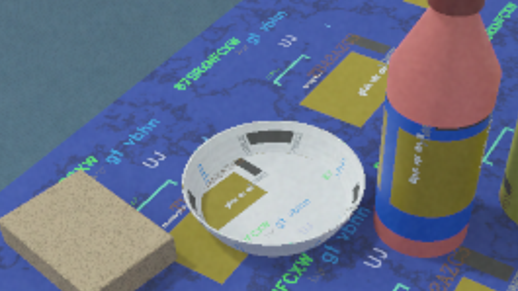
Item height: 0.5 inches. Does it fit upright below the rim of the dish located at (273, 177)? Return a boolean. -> true
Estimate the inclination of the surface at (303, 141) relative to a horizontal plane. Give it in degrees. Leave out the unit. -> 63
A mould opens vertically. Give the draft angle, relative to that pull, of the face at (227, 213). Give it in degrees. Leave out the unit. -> 90
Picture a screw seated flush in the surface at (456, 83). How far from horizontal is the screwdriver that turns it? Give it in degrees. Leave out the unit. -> 27
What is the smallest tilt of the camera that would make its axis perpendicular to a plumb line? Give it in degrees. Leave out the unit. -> 40
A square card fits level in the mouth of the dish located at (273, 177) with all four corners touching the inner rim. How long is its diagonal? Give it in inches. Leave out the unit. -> 4.7
